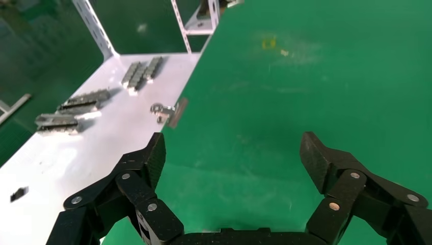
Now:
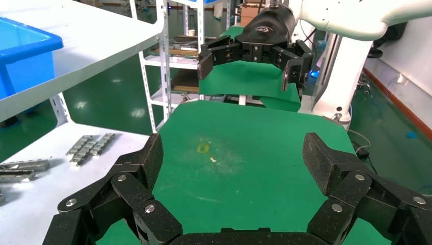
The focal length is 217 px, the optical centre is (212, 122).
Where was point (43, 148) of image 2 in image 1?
[99, 81]
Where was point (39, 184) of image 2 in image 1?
[106, 111]
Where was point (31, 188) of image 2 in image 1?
[101, 116]
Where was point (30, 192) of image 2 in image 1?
[100, 120]
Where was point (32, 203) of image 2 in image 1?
[106, 128]
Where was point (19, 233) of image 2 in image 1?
[104, 152]
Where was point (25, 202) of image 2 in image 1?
[98, 129]
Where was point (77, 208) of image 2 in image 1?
on the gripper
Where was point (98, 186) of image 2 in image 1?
on the gripper
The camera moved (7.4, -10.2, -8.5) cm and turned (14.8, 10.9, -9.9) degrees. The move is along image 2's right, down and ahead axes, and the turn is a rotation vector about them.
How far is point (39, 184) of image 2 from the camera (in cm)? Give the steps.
Same point in image 1: (106, 111)
Lens distortion: too large to triangulate
Estimated depth ~ 55.2 cm
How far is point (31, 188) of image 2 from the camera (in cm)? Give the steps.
Same point in image 1: (101, 116)
Lens distortion: too large to triangulate
Estimated depth ~ 54.2 cm
